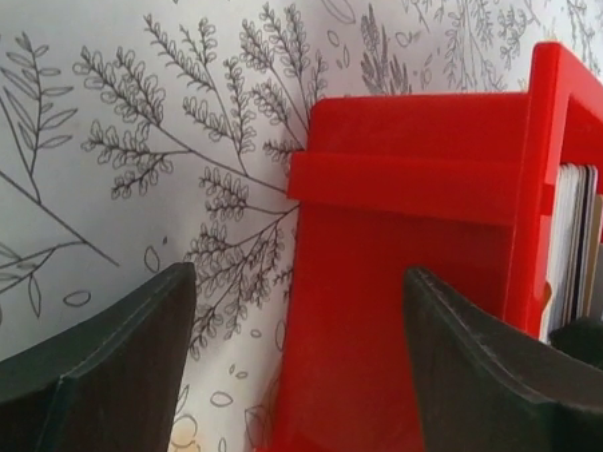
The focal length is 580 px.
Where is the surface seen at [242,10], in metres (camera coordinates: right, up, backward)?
(-0.016, 0.060, -0.156)

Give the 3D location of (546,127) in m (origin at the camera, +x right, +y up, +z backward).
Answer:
(0.054, 0.022, -0.126)

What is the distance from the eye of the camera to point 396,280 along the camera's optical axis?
6.21 inches

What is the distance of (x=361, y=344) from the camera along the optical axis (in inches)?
6.55

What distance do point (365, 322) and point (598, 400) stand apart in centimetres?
10.0

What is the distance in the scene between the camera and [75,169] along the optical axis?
0.416 feet

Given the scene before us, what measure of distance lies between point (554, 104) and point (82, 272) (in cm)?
11.2

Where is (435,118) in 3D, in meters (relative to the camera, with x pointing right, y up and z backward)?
(0.035, 0.028, -0.150)

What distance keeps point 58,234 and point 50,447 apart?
0.217ft

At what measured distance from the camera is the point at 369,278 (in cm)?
16.4

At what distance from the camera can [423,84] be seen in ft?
0.760

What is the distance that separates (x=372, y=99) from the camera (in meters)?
0.166

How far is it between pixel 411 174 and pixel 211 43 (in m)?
0.063

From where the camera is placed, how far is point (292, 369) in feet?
0.603

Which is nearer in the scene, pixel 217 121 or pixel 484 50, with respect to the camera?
pixel 217 121

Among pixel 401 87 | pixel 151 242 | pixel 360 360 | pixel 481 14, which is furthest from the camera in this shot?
pixel 481 14

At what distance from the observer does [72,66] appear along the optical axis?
0.123 metres

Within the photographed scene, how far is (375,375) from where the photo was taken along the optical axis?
16.4 cm

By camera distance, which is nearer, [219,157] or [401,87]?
[219,157]

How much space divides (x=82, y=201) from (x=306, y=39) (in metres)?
0.087

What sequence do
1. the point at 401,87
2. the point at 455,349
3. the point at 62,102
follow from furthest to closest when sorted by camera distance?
the point at 401,87 > the point at 62,102 > the point at 455,349

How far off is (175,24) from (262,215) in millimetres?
60

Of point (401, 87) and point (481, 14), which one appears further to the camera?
point (481, 14)
